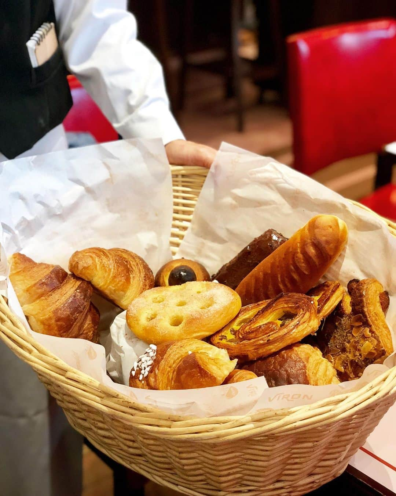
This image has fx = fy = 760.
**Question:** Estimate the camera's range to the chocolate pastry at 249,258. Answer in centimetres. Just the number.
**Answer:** 88.1

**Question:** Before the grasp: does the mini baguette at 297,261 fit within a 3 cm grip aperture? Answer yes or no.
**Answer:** No

